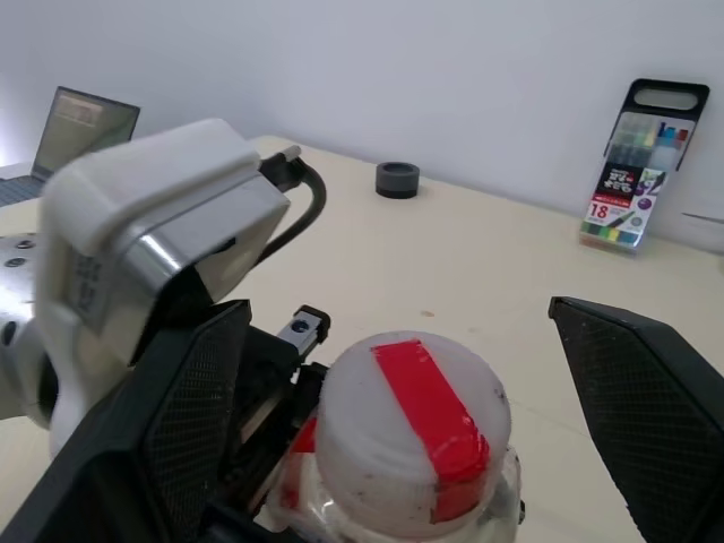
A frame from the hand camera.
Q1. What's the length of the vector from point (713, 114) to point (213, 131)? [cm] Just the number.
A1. 63.0

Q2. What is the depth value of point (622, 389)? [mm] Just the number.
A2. 76

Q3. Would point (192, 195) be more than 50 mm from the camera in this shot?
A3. yes

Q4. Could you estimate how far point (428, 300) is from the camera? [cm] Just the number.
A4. 43.6

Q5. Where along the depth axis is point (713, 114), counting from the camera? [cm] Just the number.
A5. 51.8

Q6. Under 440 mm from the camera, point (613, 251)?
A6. no

